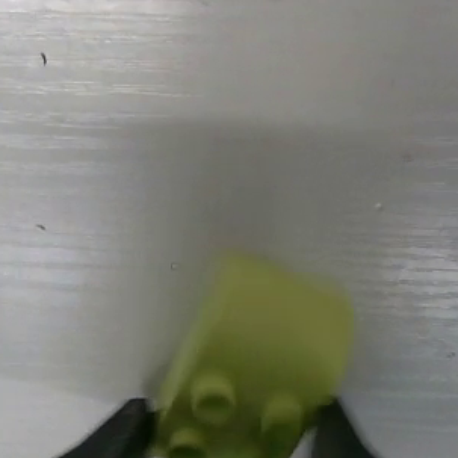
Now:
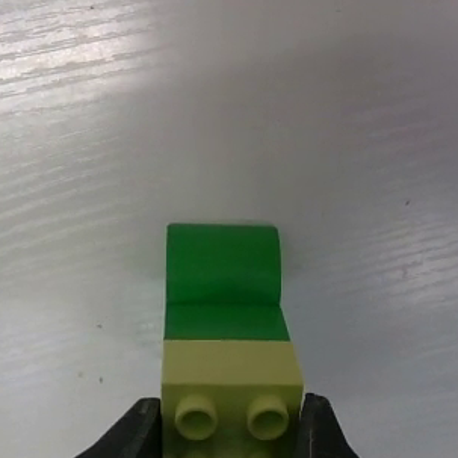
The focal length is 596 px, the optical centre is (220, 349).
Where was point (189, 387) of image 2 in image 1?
moved
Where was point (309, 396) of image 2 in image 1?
on the gripper
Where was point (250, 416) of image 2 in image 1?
moved
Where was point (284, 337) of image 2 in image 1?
moved
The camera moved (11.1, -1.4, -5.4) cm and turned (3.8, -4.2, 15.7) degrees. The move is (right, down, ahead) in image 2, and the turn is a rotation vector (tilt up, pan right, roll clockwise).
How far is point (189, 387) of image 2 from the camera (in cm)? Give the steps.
Same point in image 1: it moved, so can't triangulate
Estimated depth: about 13.0 cm
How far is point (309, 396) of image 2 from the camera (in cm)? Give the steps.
Same point in image 1: it moves with the camera, so can't triangulate
Estimated depth: about 14.0 cm
